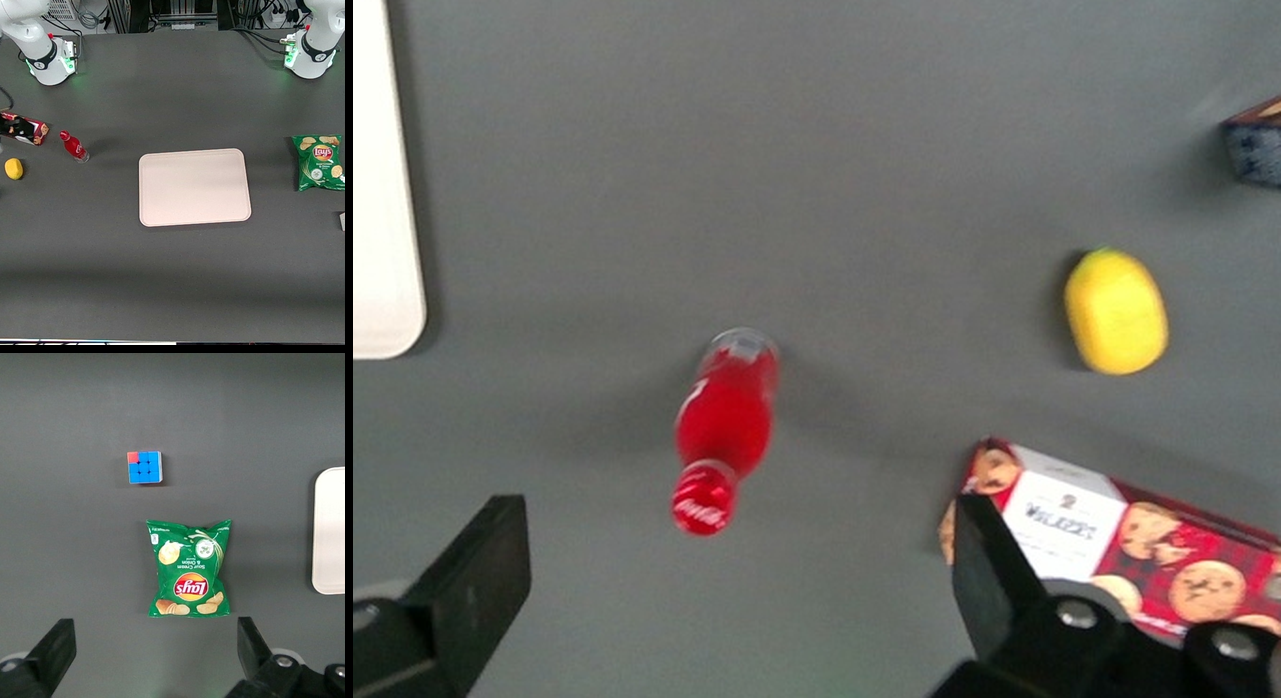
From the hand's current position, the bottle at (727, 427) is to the left.
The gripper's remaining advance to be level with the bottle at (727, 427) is 21 cm.
